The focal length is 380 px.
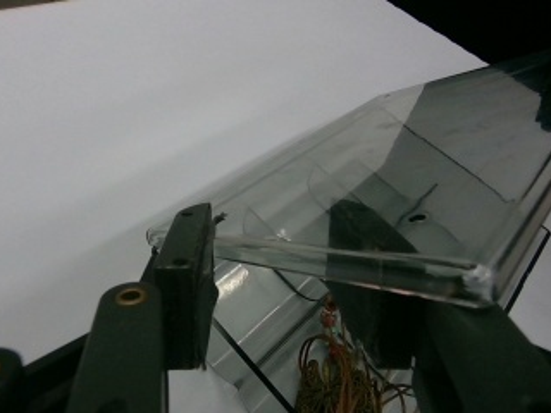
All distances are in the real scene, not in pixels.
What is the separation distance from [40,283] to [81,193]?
0.06 metres

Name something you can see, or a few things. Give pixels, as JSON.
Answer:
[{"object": "transparent lid", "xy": [412, 198]}]

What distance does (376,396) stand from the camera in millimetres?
170

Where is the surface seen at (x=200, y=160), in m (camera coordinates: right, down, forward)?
(-0.051, -0.031, 0.252)

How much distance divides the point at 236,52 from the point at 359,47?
0.16 m

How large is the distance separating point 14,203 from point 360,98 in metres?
0.29

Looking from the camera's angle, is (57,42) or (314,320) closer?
(314,320)

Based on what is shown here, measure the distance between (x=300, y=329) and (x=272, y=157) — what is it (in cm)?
12.5

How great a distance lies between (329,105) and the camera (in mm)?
335

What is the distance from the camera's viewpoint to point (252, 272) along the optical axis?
8.14 inches

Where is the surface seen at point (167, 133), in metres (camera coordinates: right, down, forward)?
(-0.077, -0.052, 0.260)

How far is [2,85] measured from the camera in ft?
0.80

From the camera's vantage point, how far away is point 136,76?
0.29 m

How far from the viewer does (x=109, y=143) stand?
23.9 centimetres

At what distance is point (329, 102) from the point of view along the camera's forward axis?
0.34 meters

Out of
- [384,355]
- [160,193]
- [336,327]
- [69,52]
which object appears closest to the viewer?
[384,355]

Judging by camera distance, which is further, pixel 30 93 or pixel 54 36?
pixel 54 36

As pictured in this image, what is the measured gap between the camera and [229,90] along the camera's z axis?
31.1 cm
